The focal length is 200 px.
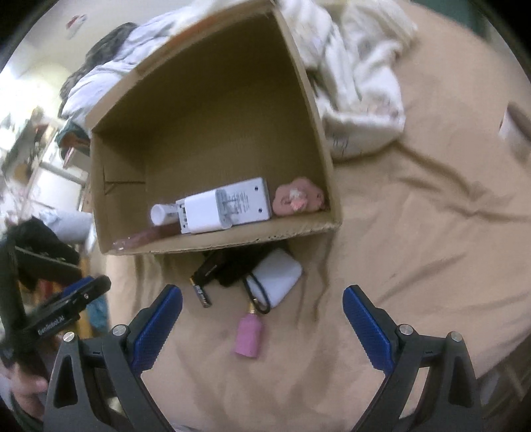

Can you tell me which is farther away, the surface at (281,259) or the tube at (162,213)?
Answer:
the tube at (162,213)
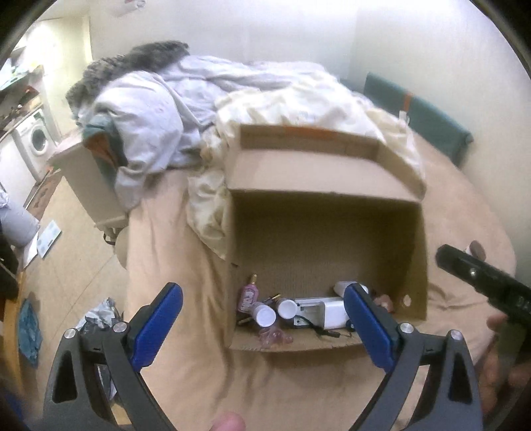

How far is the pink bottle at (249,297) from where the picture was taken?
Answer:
28.7 centimeters
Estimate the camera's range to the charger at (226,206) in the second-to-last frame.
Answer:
20.8 centimeters
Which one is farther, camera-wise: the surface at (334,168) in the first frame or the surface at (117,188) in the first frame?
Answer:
the surface at (117,188) in the first frame
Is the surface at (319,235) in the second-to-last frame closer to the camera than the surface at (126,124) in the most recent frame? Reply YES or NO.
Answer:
YES
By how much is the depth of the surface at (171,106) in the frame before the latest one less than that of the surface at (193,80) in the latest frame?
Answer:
39.0 centimeters
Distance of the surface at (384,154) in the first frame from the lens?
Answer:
18.6 centimeters
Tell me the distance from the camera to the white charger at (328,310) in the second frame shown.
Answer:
25.3 centimeters
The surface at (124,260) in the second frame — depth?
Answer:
73.8 centimeters
